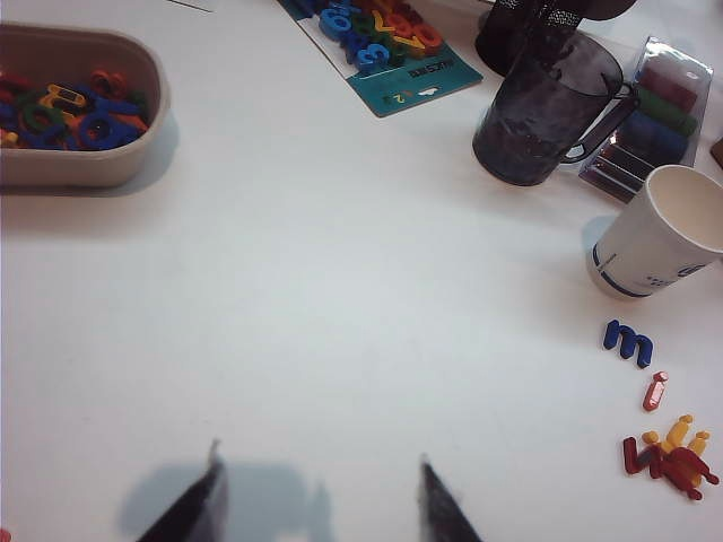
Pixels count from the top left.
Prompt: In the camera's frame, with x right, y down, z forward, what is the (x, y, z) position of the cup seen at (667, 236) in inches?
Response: (7.4, -0.8, 12.8)

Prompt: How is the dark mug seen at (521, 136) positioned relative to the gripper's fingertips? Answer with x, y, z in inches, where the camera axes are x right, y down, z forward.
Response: (5.0, -5.5, 11.8)

